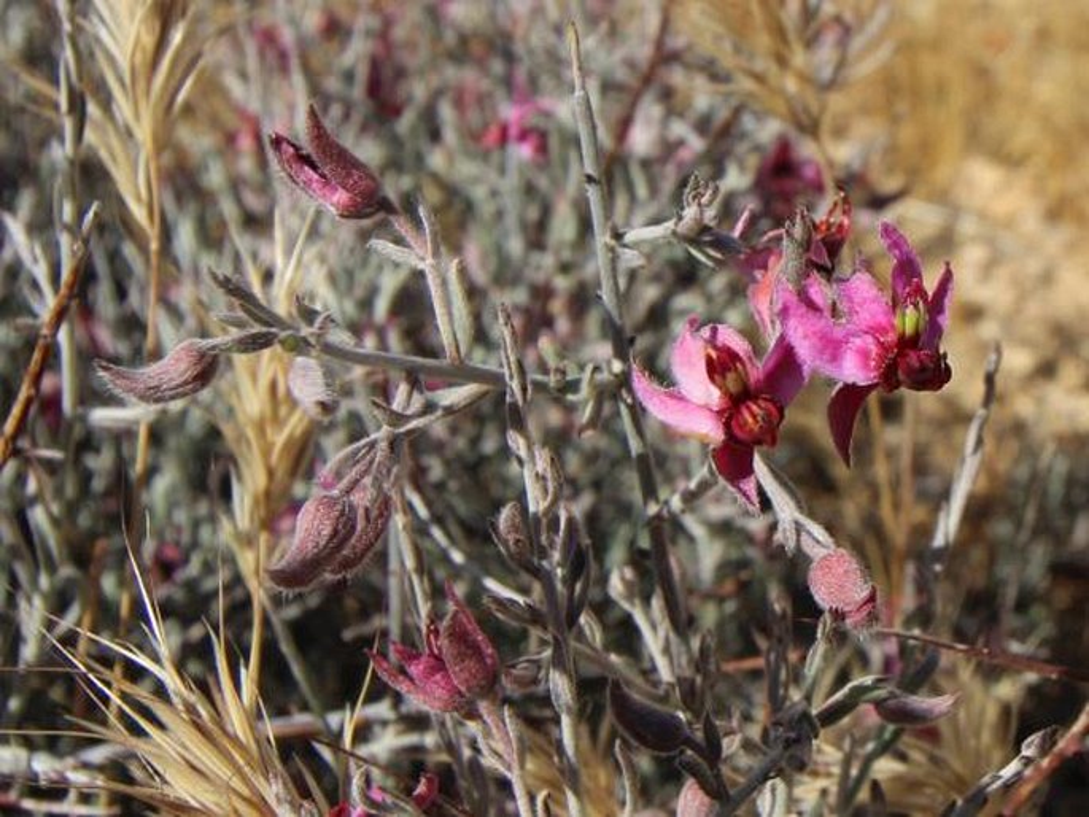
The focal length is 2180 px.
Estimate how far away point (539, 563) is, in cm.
19.2
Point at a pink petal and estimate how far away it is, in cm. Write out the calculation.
Position in the image: (830, 342)
Edge pixels: (779, 310), (879, 372)
Size in pixels = √((879 − 779)² + (372 − 310)²) = 118 px
Actual size ≈ 1.0 cm
Depth = focal length × actual size ÷ size in pixels = 2180 × 1.0 ÷ 118 = 18.5 cm
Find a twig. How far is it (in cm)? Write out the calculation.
Position in the image: (620, 342)
Edge pixels: (568, 27), (678, 647)
Size in pixels = √((678 − 568)² + (647 − 27)²) = 630 px
Actual size ≈ 6.0 cm
Depth = focal length × actual size ÷ size in pixels = 2180 × 6.0 ÷ 630 = 20.8 cm
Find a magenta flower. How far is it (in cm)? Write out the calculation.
Position in the image: (871, 332)
Edge pixels: (830, 425), (945, 266)
Size in pixels = √((945 − 830)² + (425 − 266)²) = 196 px
Actual size ≈ 1.7 cm
Depth = focal length × actual size ÷ size in pixels = 2180 × 1.7 ÷ 196 = 18.9 cm
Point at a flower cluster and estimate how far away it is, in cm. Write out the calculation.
Position in the image: (797, 353)
Edge pixels: (746, 506), (883, 223)
Size in pixels = √((883 − 746)² + (506 − 223)²) = 314 px
Actual size ≈ 2.7 cm
Depth = focal length × actual size ÷ size in pixels = 2180 × 2.7 ÷ 314 = 18.7 cm
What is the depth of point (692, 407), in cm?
19.1
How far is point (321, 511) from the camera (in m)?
0.19
